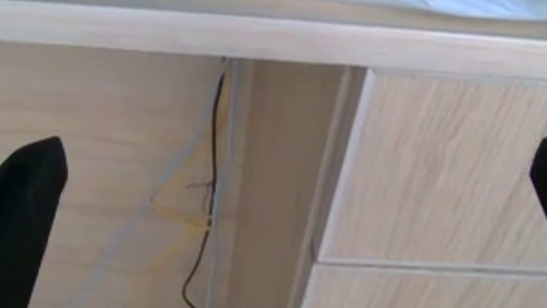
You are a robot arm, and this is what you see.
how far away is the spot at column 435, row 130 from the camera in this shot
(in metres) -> approx. 0.285m
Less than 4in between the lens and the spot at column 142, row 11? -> no
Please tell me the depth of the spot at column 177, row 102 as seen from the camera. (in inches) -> approx. 33.8in
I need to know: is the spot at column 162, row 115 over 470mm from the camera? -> yes
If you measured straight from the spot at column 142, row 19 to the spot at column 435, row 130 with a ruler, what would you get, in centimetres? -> approx. 14.2cm
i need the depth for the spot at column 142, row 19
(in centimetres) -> approx. 23.9cm
